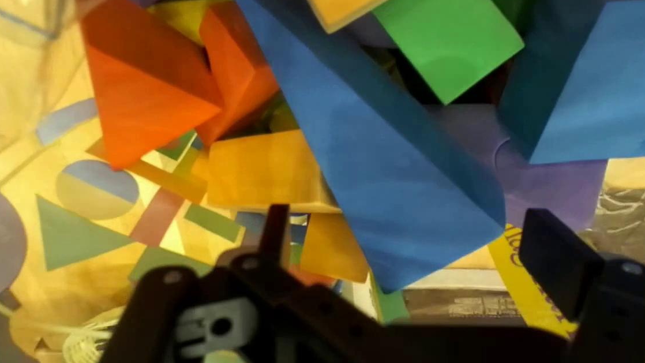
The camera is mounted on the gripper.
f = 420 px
Query: From the green block at (450, 37), how far is the yellow-orange block at (259, 169)?
Result: about 4.2 in
Query: how far is the purple block at (554, 190) from the bigger blue block at (624, 77) in real life
Result: about 2.3 in
Query: If you stretched a string from the surface at (589, 310) straight to the long blue block at (363, 134), how long would it be?
Result: about 4.0 in
Query: Work out whether the yellow-orange block at (259, 169) or the surface at (338, 61) is the more distant one.
Result: the yellow-orange block at (259, 169)
Query: I want to know how far the bigger blue block at (624, 77) is from the camera.
Result: about 6.3 in
Query: How much deeper does the long blue block at (363, 134) sit in the image than the surface at (149, 350)?
Result: about 3.4 in
Query: What is the distance between the camera and the purple block at (554, 190)?
Result: about 7.8 in
